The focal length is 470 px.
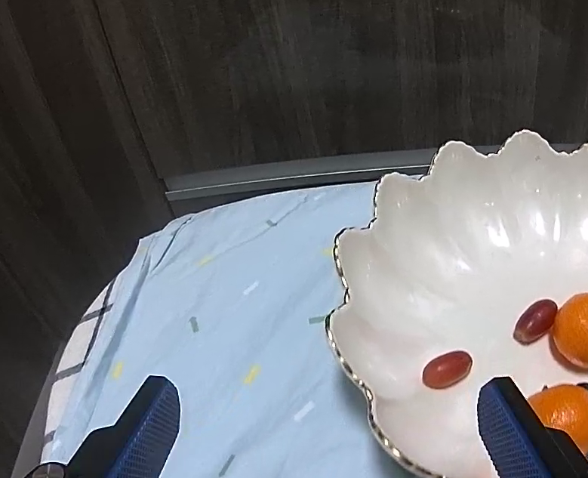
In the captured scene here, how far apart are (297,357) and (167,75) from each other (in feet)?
1.196

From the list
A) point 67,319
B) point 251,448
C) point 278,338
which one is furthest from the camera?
point 67,319

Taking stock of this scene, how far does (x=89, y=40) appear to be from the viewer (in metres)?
0.467

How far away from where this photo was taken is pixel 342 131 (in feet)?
1.740

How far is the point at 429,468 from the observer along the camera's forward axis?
0.549 ft

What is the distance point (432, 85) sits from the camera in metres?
0.478

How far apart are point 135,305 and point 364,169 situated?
0.320 meters

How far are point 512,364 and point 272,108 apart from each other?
381mm

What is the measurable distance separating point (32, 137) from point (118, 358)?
410 millimetres

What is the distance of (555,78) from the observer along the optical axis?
448mm

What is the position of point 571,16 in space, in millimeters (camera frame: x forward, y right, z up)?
(396, 293, 246)

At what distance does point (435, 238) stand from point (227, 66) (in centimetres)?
31.0

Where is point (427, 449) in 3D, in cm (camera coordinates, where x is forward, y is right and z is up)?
(19.4, 6.1, -9.8)

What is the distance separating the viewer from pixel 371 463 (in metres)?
0.228

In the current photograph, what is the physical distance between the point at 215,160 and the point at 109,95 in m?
0.158

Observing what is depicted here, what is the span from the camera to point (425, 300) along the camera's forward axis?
29.2cm

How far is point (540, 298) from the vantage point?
0.285 m

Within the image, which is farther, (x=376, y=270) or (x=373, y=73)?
(x=373, y=73)

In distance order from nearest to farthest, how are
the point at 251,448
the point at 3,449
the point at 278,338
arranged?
the point at 251,448 < the point at 278,338 < the point at 3,449

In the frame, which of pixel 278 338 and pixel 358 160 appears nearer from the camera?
pixel 278 338

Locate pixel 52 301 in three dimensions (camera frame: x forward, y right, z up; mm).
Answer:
(794, -461, -113)

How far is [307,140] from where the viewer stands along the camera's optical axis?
0.541m

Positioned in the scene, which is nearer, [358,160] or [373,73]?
[373,73]
